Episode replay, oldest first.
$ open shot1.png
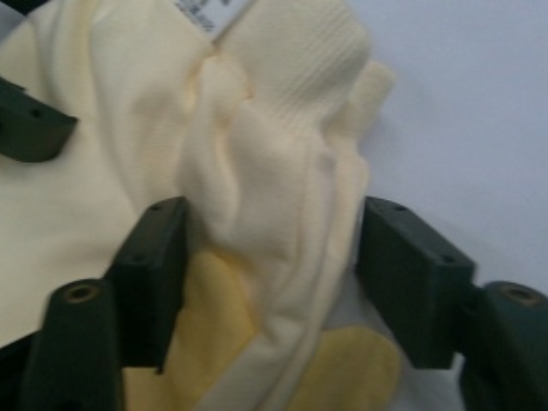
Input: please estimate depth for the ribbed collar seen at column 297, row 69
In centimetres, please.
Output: 9.3 centimetres
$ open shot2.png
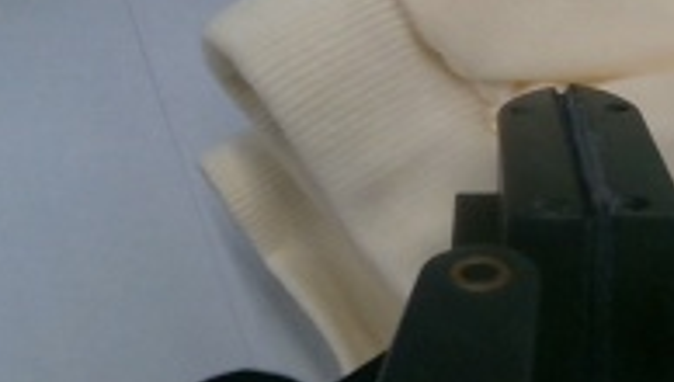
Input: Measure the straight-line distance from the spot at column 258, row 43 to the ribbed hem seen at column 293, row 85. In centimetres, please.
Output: 0.9 centimetres
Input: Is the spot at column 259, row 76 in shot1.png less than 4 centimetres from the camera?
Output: No
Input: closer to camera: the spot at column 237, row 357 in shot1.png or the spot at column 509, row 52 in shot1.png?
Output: The spot at column 237, row 357 in shot1.png
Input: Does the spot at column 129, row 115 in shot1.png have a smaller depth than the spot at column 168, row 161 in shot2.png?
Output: Yes
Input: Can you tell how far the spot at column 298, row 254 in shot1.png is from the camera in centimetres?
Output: 8.5 centimetres
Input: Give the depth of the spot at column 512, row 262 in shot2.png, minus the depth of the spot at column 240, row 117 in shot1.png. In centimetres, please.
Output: -2.3 centimetres
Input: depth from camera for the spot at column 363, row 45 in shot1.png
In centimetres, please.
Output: 9.1 centimetres
